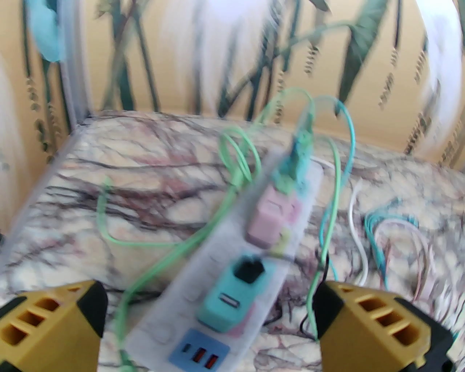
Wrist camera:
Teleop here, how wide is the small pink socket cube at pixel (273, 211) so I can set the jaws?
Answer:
~2.4 cm
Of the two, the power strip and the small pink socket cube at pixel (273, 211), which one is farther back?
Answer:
The small pink socket cube
